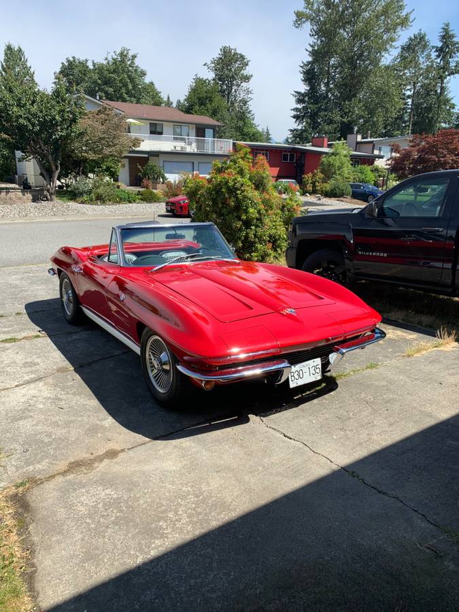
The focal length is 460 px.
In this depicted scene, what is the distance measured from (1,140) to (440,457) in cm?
2426

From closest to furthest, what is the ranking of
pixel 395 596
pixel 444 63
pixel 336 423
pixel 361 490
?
pixel 395 596 → pixel 361 490 → pixel 336 423 → pixel 444 63

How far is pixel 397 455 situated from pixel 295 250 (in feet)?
15.5

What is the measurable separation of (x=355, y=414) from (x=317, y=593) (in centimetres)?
178

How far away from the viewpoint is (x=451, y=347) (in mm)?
5180

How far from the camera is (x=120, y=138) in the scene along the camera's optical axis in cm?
2620

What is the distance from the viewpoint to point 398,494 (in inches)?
107

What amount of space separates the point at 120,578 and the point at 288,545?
818 mm

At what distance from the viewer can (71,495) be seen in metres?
2.70

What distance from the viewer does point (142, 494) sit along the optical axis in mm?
2713

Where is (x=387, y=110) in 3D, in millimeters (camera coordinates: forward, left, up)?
(59844, -20512, 25310)

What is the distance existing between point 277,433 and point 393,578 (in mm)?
1347

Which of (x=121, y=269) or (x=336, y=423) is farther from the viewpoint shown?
(x=121, y=269)

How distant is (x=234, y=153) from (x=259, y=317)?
7.05 meters

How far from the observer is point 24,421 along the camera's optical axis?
3.53 metres

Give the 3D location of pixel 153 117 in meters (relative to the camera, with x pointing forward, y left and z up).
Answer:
(42.28, 6.97, 17.26)

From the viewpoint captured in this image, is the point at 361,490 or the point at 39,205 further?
the point at 39,205

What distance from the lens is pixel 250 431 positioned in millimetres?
3387

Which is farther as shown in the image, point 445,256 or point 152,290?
point 445,256

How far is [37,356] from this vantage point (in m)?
4.84

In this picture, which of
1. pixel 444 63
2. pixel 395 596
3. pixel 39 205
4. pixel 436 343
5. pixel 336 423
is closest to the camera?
pixel 395 596

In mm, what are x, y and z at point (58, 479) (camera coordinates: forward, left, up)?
(2844, 1050, -1069)

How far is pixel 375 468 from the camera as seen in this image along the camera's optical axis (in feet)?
9.65
